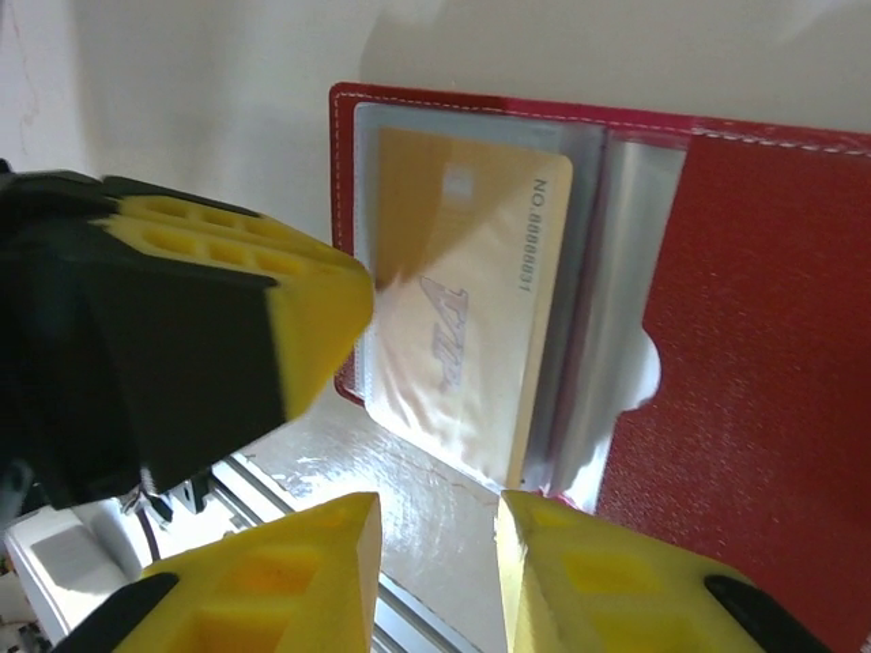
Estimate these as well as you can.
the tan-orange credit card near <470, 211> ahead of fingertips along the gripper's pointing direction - 5.3 centimeters.
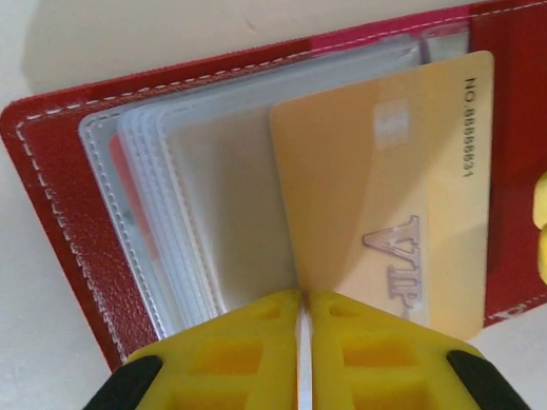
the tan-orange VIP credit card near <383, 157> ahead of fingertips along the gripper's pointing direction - 1.2 centimeters.
